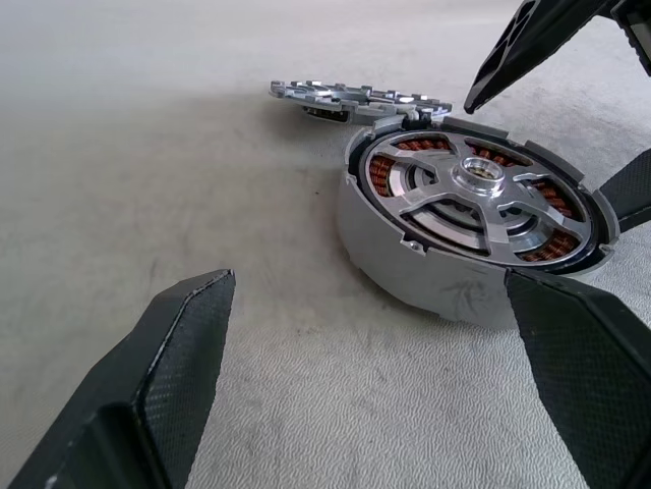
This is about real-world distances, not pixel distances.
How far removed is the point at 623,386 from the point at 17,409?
10.8cm

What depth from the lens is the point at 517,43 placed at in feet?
0.453

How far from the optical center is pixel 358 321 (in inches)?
4.39

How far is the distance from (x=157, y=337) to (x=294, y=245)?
0.071 meters

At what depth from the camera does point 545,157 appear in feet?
0.475

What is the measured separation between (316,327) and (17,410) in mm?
66

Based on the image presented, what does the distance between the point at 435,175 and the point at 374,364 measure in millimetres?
66

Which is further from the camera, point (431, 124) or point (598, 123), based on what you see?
point (598, 123)

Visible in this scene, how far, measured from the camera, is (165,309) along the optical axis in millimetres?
70

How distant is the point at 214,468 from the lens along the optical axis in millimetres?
76

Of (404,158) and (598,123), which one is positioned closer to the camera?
(404,158)

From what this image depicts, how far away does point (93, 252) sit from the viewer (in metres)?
0.117

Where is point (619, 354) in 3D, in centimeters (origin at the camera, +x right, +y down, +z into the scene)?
(4.5, 1.6, 6.1)

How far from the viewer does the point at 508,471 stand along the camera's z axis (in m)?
0.083

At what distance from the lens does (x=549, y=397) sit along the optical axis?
0.079 metres

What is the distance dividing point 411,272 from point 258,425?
53mm

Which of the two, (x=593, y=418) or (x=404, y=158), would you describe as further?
(x=404, y=158)

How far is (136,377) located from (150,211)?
0.088m

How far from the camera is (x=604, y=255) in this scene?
0.111m

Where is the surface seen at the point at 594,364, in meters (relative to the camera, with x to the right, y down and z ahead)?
(0.044, 0.019, 0.066)

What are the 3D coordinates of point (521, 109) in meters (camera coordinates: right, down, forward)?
(0.113, -0.080, 0.229)

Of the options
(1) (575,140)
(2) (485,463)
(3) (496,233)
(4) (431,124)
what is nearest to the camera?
(2) (485,463)

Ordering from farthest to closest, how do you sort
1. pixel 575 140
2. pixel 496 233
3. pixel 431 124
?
pixel 575 140 > pixel 431 124 > pixel 496 233
